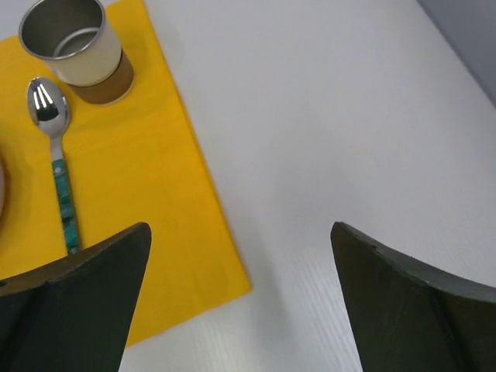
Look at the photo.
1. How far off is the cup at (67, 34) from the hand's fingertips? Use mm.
291 mm
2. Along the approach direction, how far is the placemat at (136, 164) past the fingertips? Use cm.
13.6 cm
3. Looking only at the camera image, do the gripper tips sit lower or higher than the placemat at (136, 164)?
Lower
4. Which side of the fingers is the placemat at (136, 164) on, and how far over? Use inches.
Left 4.3 in
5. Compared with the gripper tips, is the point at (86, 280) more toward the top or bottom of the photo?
Bottom
